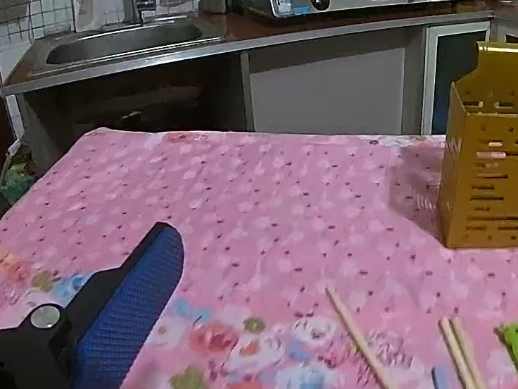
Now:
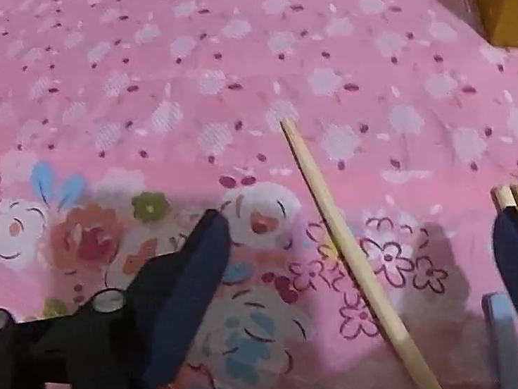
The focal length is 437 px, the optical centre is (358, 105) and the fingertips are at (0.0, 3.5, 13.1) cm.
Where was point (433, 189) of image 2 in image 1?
[407, 320]
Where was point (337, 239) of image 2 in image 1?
[357, 342]
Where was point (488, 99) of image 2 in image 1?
[440, 277]
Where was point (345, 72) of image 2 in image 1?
[361, 264]
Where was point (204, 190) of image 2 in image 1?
[285, 318]
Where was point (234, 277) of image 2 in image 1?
[302, 357]
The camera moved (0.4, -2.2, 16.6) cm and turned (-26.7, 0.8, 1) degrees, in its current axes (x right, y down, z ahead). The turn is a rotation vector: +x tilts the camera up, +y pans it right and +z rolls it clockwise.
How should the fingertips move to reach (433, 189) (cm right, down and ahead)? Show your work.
Match in image 1: (407, 320)
Lens distortion: too large to triangulate
Estimated depth ≈ 16.2 cm
Right of the camera = (x - centre x) * depth / focal length = (433 - 358) * 16.2 / 437 = 2.8 cm
Down from the camera = (y - centre y) * depth / focal length = (189 - 105) * 16.2 / 437 = 3.1 cm
From the fingertips = (right, down, depth) - fingertips = (2.8, 3.1, 16.2) - (0.0, 3.5, 13.1) = (2.8, -0.4, 3.1) cm
Between the fingers? no
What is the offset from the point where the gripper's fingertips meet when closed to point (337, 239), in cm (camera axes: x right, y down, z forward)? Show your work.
Match in image 1: (357, 342)
Lens distortion: too large to triangulate
Estimated depth ≈ 14.6 cm
Right of the camera = (x - centre x) * depth / focal length = (337 - 358) * 14.6 / 437 = -0.7 cm
Down from the camera = (y - centre y) * depth / focal length = (239 - 105) * 14.6 / 437 = 4.5 cm
From the fingertips = (right, down, depth) - fingertips = (-0.7, 4.5, 14.6) - (0.0, 3.5, 13.1) = (-0.7, 1.0, 1.5) cm
Between the fingers? maybe
